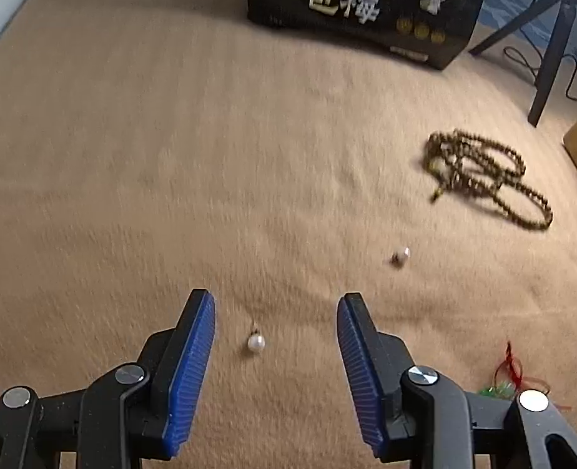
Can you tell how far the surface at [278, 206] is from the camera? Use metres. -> 0.235
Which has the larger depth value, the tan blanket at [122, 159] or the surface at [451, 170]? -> surface at [451, 170]
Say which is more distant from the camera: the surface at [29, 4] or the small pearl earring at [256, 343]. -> surface at [29, 4]
